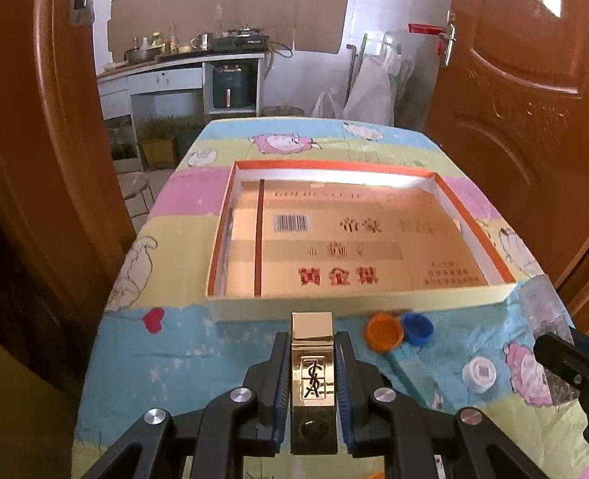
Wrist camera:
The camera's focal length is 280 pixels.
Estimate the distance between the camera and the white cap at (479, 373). 6.9 inches
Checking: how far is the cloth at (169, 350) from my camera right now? 7.8 inches
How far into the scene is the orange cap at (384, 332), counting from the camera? 8.3 inches
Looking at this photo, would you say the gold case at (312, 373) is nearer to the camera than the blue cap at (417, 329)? Yes
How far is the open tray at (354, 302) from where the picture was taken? 8.5 inches
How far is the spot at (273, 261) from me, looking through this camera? 10.7 inches
